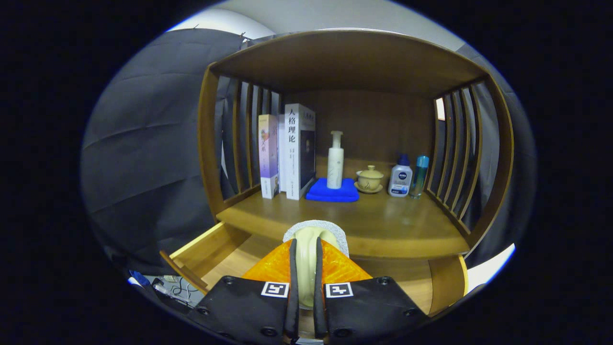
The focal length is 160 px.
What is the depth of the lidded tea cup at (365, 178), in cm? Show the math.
Actual size ≈ 7.0 cm
Edges: (356, 177), (381, 180)
Size in the image = √((381 − 356)² + (180 − 177)²) = 25 px
Distance = focal length × actual size / size in the image = 160 × 7.0 / 25 = 44.8 cm
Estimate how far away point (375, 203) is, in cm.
36.5
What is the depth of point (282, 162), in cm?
40.6
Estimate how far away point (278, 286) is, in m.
0.062
